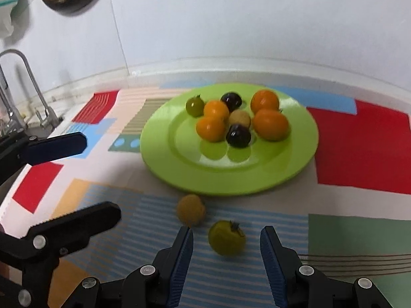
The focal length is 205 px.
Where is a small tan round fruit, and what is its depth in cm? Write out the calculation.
Pixel: (191, 210)
Edges: (184, 196), (197, 225)
Size in pixels = √((197 - 184)² + (225 - 196)²) = 32 px
Real size ≈ 2.7 cm
Distance = focal length × real size / size in pixels = 205 × 2.7 / 32 = 17.3 cm
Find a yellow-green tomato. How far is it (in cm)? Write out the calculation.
Pixel: (227, 237)
Edges: (208, 238), (246, 238)
Size in pixels = 246 - 208 = 38 px
Real size ≈ 2.9 cm
Distance = focal length × real size / size in pixels = 205 × 2.9 / 38 = 15.6 cm
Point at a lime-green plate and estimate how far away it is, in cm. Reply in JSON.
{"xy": [171, 151], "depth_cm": 22.5}
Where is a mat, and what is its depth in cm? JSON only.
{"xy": [370, 145], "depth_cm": 23.0}
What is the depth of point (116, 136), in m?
0.276
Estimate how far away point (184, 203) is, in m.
0.168
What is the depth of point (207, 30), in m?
0.266
